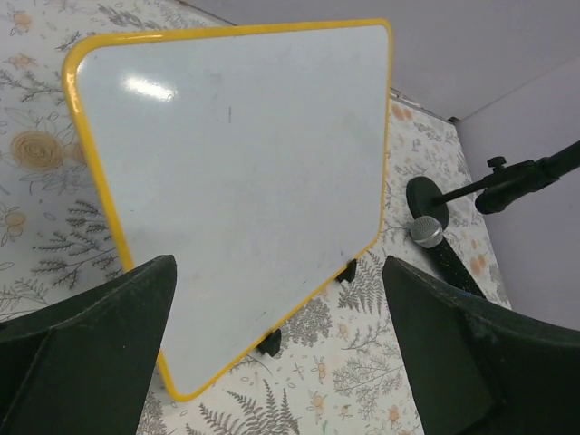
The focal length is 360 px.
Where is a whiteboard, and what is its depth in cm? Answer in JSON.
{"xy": [234, 149], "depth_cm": 26.8}
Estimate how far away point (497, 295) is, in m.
0.743
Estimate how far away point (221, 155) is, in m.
0.261
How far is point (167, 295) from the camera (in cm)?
14.2
